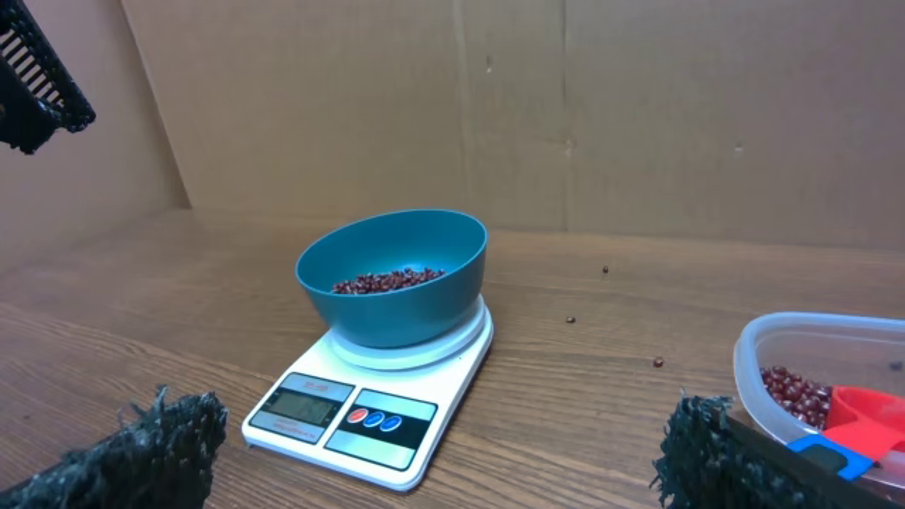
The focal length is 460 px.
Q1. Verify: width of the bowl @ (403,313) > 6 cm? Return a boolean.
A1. True

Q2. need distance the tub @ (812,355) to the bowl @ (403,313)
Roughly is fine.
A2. 27 cm.

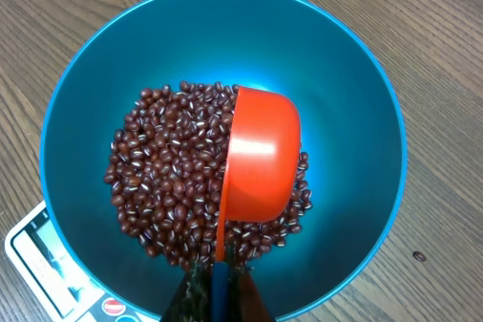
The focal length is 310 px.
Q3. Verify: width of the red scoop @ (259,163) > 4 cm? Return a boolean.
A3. False

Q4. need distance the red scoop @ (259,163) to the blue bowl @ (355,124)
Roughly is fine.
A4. 8 cm.

